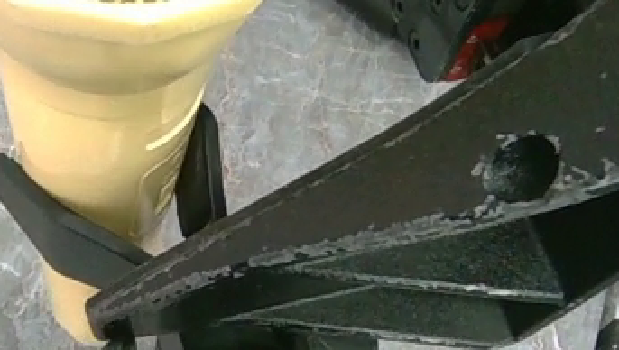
Depth of the spot at (558, 58) from the viewer? Report lengths in cm. A rough figure will do.
Answer:
9
please estimate depth for the spot at (565, 55)
Report lengths in cm. A rough figure will do.
Answer:
9
Which is the more faraway one, the spot at (360, 163) or the spot at (269, 132)?
Answer:
spot at (269, 132)
What's the distance to the spot at (352, 15) from the camera position? Report lengths in cm. A rough figure will do.
Answer:
51
